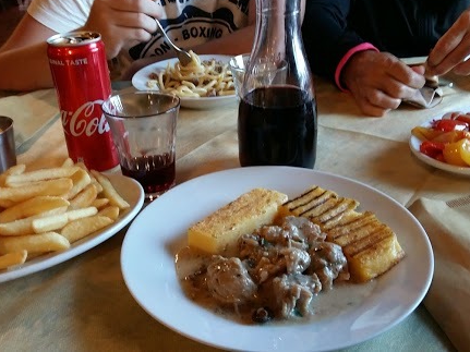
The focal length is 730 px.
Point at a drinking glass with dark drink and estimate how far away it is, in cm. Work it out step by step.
Position in the image: (145, 137)
Endpoints: (135, 93), (157, 196)
Apparent span = √((157 − 135)² + (196 − 93)²) = 105 px
True span ≈ 10.6 cm
Distance from the camera = focal length × true span / apparent span = 730 × 10.6 / 105 = 73.7 cm
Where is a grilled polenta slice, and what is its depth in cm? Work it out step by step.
Position in the image: (350, 231)
Endpoints: (301, 194), (394, 265)
Apparent span = √((394 − 301)² + (265 − 194)²) = 117 px
True span ≈ 9.7 cm
Distance from the camera = focal length × true span / apparent span = 730 × 9.7 / 117 = 60.5 cm
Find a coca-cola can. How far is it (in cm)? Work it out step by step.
Position in the image: (83, 97)
Endpoints: (71, 32), (97, 170)
Apparent span = √((97 − 71)² + (170 − 32)²) = 140 px
True span ≈ 14.2 cm
Distance from the camera = focal length × true span / apparent span = 730 × 14.2 / 140 = 74.0 cm
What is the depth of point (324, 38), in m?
1.001
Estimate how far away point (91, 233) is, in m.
0.635
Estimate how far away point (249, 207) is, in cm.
64.2
